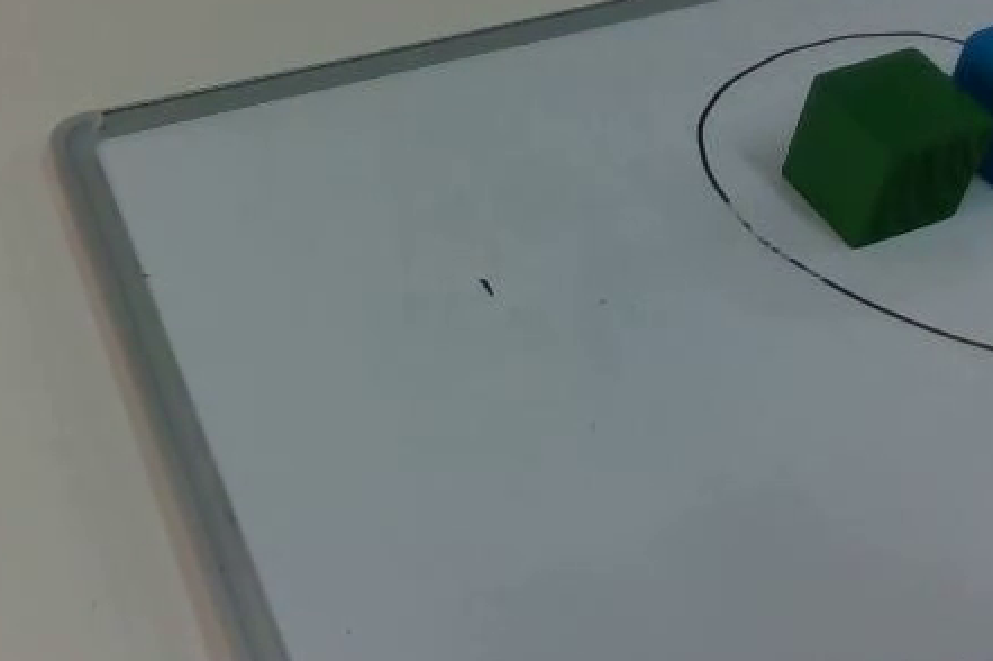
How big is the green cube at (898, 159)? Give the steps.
Real size ≈ 7.7 cm
Edges: (817, 78), (951, 212)
Size in the image = √((951 - 817)² + (212 - 78)²) = 190 px
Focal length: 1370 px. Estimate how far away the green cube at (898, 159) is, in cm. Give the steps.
Depth = focal length × real size / size in the image = 1370 × 7.7 / 190 = 55.5 cm
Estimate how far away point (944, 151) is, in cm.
51.7
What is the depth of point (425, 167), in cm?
57.0
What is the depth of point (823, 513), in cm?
46.2
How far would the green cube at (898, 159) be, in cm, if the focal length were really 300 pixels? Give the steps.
Depth = focal length × real size / size in the image = 300 × 7.7 / 190 = 12.2 cm
